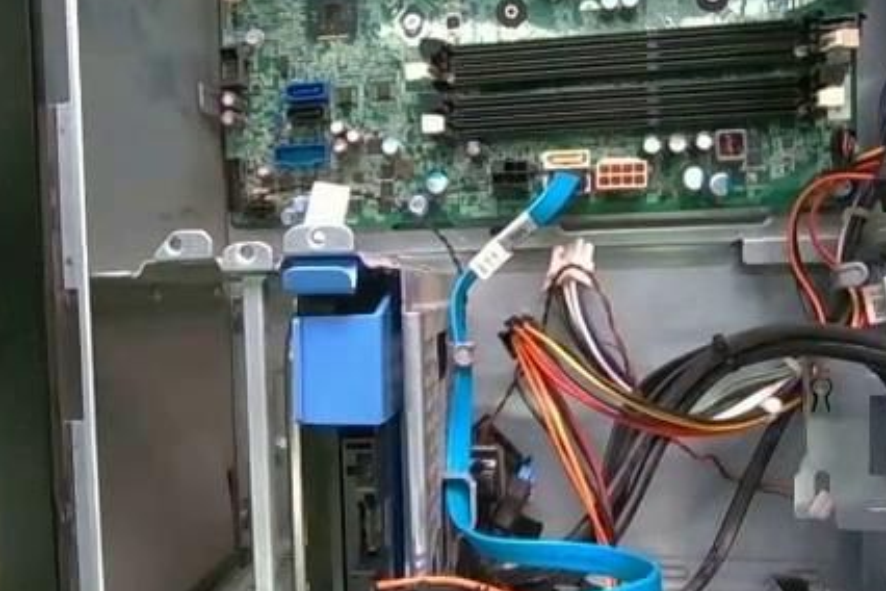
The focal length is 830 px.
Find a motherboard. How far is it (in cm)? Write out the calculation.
Pixel: (479, 1)
Opposite edges: (223, 20), (853, 20)
Apparent span = 853 - 223 = 630 px
True span ~ 24.3 cm
Depth = focal length * true span / apparent span = 830 * 24.3 / 630 = 32.0 cm
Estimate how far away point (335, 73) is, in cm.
34.1
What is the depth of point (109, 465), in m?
0.255
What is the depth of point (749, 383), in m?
0.304
